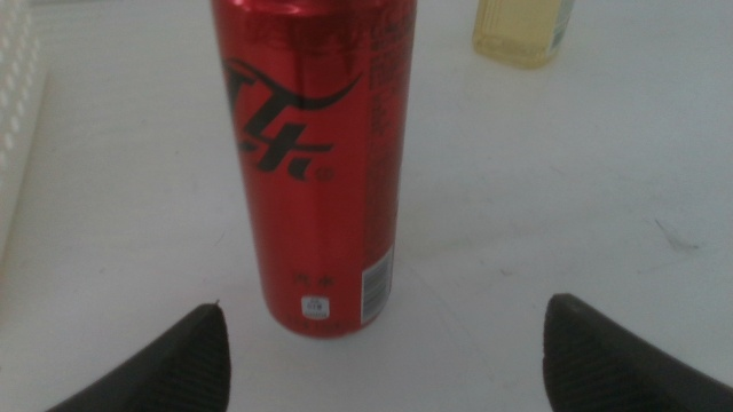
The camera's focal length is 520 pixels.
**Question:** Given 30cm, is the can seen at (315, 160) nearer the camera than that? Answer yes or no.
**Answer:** yes

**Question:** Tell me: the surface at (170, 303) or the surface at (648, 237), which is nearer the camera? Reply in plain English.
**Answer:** The nearer one is the surface at (170, 303).

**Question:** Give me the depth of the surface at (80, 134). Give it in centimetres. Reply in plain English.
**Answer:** That's 31.1cm.

